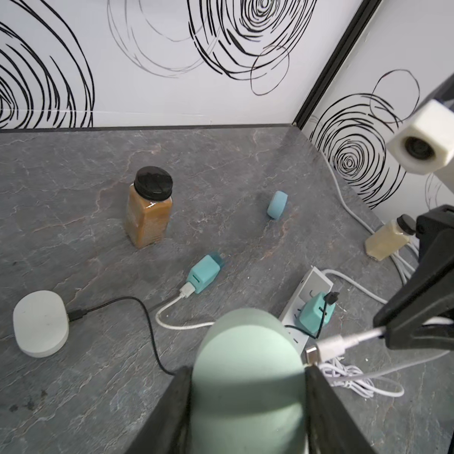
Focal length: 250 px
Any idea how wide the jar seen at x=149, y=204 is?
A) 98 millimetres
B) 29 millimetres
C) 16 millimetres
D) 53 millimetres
D) 53 millimetres
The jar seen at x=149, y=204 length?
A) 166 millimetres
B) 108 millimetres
B) 108 millimetres
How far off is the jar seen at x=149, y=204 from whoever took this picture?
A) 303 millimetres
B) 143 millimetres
A) 303 millimetres
